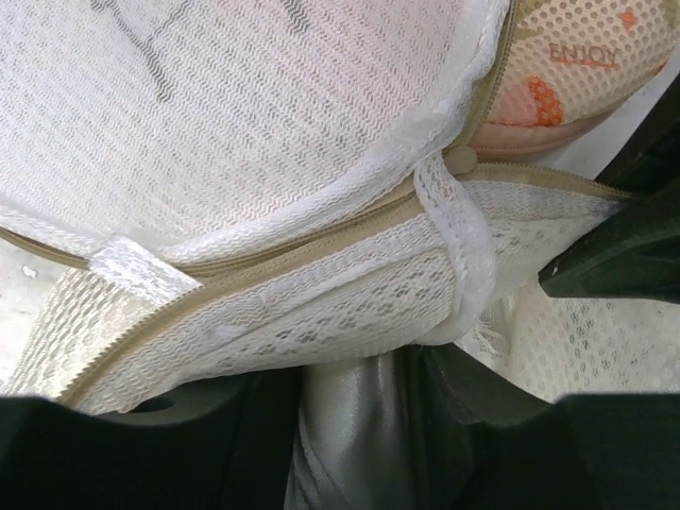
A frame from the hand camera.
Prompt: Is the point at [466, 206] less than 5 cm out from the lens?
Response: No.

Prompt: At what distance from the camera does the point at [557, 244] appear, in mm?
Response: 114 mm.

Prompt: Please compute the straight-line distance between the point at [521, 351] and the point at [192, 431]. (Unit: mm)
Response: 138 mm.

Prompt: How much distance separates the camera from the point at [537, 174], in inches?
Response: 4.2 in.

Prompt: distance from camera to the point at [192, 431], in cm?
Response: 5.7 cm.

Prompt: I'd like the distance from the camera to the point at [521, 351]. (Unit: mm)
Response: 165 mm.

